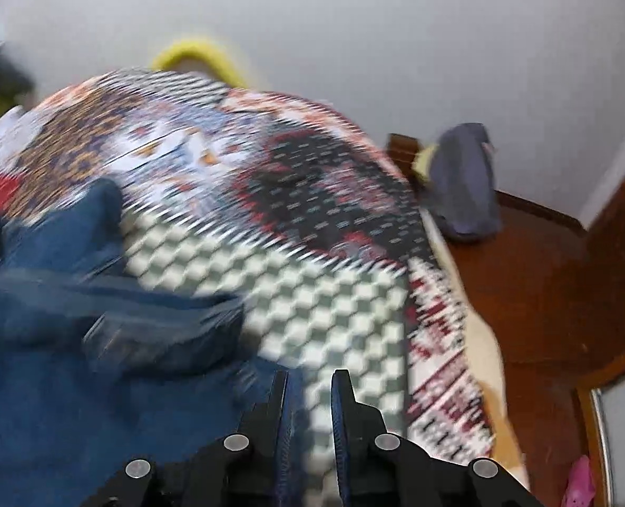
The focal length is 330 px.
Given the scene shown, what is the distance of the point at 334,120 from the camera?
50.8 cm

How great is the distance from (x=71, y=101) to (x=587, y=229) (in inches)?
91.75

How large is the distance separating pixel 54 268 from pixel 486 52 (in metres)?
1.407

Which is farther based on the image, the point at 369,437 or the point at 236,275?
the point at 236,275

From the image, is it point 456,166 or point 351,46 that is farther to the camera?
point 456,166

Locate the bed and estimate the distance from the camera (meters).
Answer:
(334,319), 0.239 meters

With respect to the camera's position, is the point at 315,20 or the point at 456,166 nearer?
the point at 315,20

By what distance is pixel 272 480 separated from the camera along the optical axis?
0.196 ft

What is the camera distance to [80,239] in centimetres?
18.3

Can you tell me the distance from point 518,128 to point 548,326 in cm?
86.7

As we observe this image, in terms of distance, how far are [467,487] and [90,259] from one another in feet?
0.745

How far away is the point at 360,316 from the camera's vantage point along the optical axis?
0.243m

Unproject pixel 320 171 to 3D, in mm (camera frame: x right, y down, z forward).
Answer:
(9, -97, 374)

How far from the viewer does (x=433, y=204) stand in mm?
1189

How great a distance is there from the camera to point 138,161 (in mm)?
369

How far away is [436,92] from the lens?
1.120 meters

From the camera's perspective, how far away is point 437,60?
101.8cm

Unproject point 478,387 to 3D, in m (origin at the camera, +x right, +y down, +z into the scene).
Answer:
(0.132, 0.102, 0.215)
